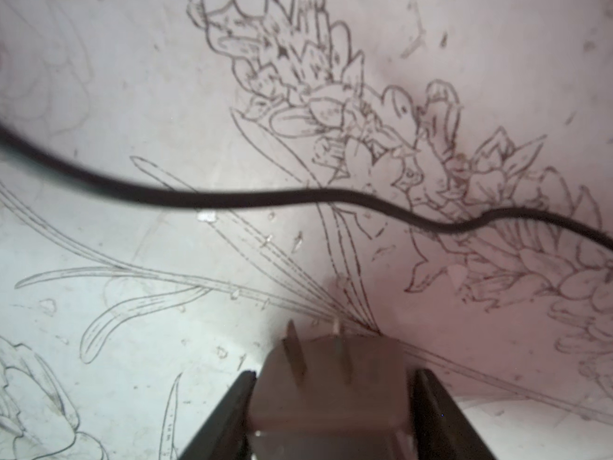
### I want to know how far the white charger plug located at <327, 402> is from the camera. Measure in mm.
78 millimetres

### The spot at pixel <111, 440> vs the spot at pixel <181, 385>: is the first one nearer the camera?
no

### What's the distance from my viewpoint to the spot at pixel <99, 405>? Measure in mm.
138 millimetres

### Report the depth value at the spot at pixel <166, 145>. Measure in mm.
86 millimetres

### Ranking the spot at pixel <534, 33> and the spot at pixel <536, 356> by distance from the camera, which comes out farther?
the spot at pixel <536, 356>

